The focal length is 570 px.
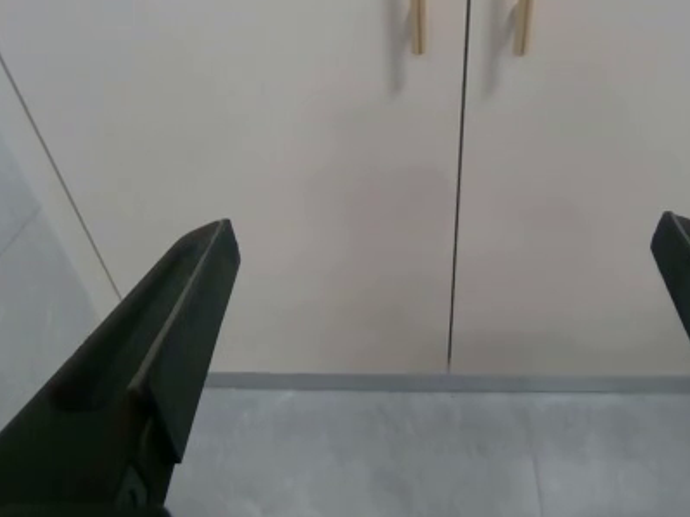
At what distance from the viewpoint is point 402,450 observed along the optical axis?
78.2cm

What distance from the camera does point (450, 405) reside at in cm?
82.1

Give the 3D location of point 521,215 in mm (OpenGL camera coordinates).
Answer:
(179, 44, -549)

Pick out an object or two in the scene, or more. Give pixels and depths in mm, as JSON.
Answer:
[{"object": "cabinet doors", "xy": [450, 116], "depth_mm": 487}]

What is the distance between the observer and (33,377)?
0.62 m

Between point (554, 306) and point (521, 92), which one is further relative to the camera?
point (554, 306)

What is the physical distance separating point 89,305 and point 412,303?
0.39 meters

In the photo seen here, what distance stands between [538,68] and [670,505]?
60.7cm

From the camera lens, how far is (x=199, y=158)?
1.795 ft

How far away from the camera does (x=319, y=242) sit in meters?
0.60

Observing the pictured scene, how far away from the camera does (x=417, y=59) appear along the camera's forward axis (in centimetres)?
45.7

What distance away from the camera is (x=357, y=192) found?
554 millimetres

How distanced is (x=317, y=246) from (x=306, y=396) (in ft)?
1.11

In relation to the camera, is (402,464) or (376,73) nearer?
(376,73)

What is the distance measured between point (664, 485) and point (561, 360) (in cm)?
23.5

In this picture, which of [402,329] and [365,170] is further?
[402,329]

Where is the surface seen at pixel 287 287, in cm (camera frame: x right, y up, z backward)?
(-6.5, -3.4, -65.5)

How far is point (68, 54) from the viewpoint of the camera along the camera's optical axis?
19.41 inches
